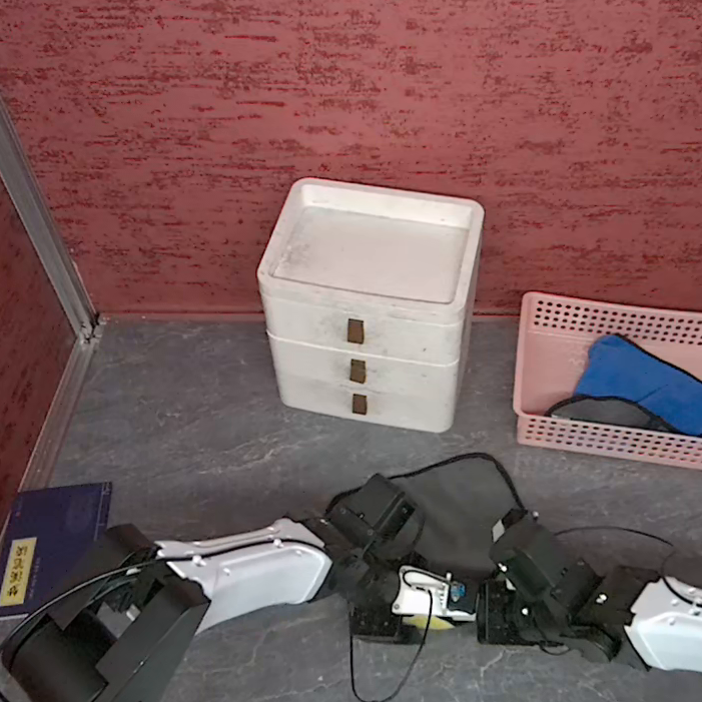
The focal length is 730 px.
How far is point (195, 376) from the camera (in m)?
1.159
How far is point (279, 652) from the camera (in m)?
0.879
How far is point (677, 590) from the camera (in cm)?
60.4
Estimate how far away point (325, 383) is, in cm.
104.2
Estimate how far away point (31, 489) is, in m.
1.076
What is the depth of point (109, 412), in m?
1.117
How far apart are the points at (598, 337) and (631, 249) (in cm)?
14.9
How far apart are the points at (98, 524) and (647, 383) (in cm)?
84.3
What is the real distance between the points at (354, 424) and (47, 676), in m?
0.658
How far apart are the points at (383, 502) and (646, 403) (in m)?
0.538
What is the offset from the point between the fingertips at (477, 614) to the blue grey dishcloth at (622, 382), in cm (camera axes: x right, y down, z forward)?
25.6, -28.4, 26.1
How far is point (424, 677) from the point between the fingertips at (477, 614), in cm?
9.7
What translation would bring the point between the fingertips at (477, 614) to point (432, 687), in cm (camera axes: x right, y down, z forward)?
-5.6, 7.7, -2.7
